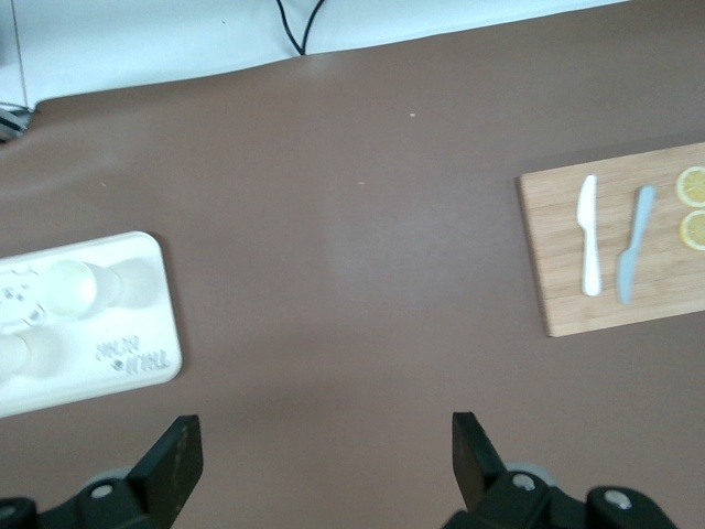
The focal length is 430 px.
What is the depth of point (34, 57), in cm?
63.5
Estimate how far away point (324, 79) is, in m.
0.632
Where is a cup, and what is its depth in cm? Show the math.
Pixel: (77, 289)
Opposite edges: (40, 288), (120, 288)
Size in the image = 120 - 40 = 80 px
Real size ≈ 11.3 cm
Distance = focal length * real size / size in the image = 430 * 11.3 / 80 = 60.7 cm
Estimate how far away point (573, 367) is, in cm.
61.3
